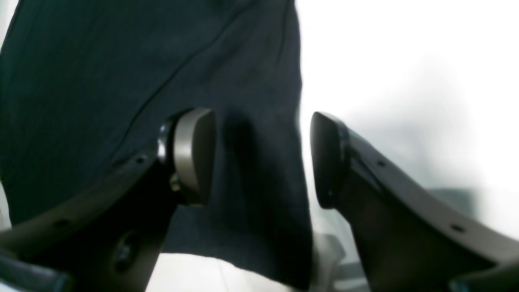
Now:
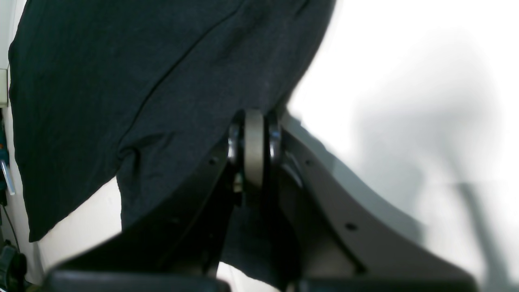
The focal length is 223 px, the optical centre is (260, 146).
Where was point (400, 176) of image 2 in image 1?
hidden
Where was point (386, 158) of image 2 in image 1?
hidden
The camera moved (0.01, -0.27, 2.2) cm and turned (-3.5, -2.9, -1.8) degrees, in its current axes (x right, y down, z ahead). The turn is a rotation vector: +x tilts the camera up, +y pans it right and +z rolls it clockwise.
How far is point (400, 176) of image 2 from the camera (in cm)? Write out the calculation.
Same point in image 1: hidden, so can't triangulate
Estimated depth ≈ 8.9 cm
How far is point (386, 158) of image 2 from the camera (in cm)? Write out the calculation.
Same point in image 1: hidden, so can't triangulate
Estimated depth ≈ 9.2 cm
